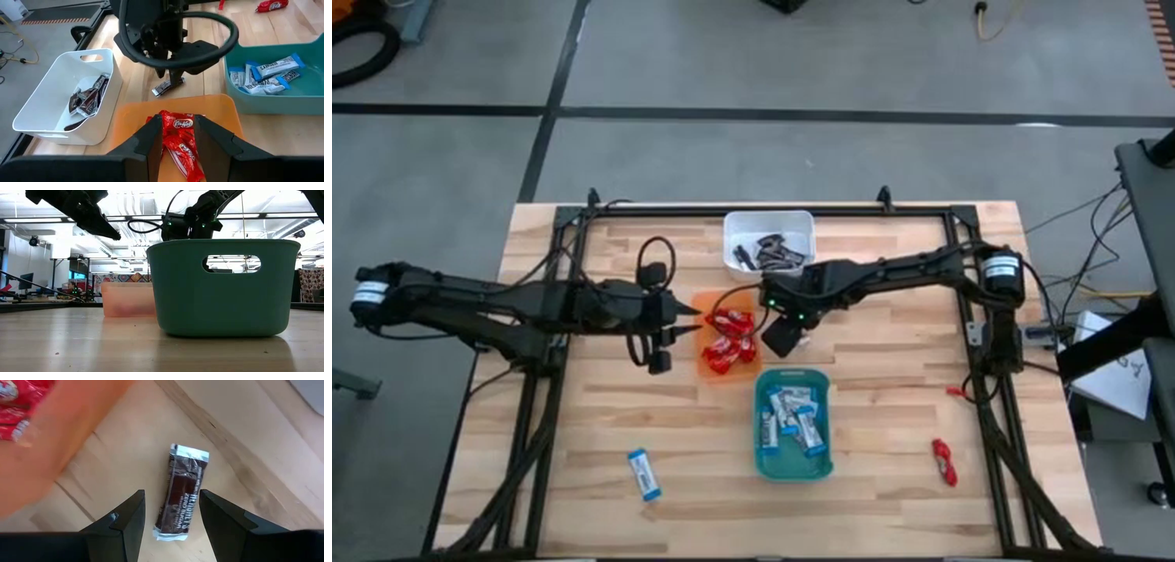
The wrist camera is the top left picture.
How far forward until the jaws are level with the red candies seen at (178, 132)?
Estimated 14.0 cm.
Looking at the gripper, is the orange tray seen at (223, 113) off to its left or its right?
Right, that's it.
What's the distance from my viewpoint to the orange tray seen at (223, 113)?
Its depth is about 27.7 cm.
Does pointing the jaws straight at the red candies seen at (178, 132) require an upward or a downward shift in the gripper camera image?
Move down in the image.
